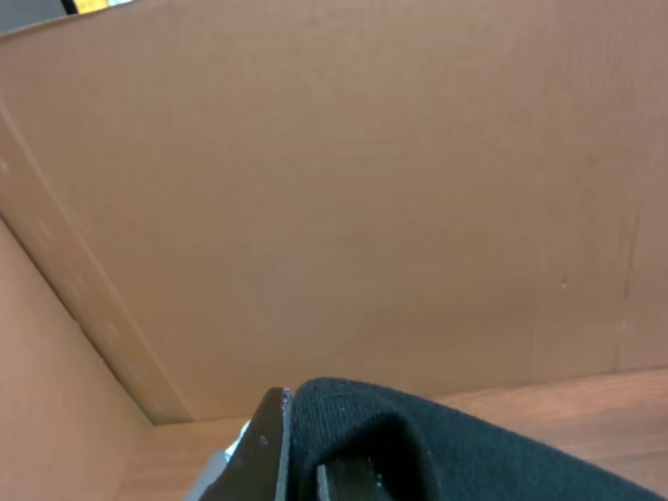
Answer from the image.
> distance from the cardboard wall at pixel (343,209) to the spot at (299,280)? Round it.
14 cm
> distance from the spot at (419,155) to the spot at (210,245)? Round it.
34 cm
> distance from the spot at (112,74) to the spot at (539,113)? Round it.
55 cm
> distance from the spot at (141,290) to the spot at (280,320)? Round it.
24 cm
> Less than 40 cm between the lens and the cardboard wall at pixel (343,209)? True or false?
false
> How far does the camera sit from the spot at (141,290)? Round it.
74 cm
